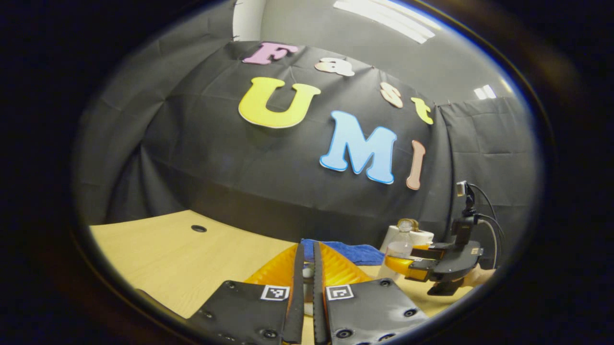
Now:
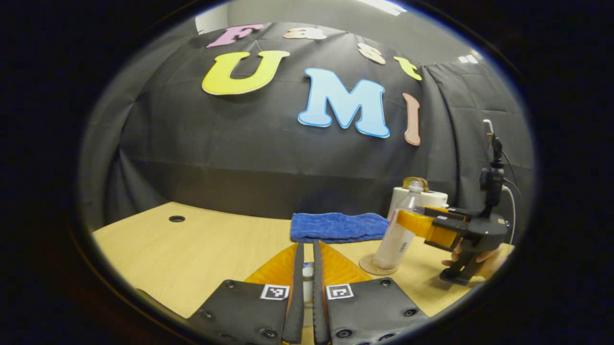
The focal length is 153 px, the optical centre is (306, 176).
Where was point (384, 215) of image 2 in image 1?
[378, 247]
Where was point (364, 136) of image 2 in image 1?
[371, 182]
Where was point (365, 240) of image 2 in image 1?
[359, 265]
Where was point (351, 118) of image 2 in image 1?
[363, 165]
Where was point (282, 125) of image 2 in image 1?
[305, 164]
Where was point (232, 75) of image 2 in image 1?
[267, 106]
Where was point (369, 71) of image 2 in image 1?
[386, 115]
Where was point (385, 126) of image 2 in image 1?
[391, 173]
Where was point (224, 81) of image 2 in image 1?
[260, 110]
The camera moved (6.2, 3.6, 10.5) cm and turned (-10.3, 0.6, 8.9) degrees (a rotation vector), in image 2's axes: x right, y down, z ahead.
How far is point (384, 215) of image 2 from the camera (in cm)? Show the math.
Match in image 1: (378, 247)
Lens distortion: too large to triangulate
Estimated depth ≈ 61.3 cm
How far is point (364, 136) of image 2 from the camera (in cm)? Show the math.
Match in image 1: (371, 182)
Lens distortion: too large to triangulate
Estimated depth ≈ 56.2 cm
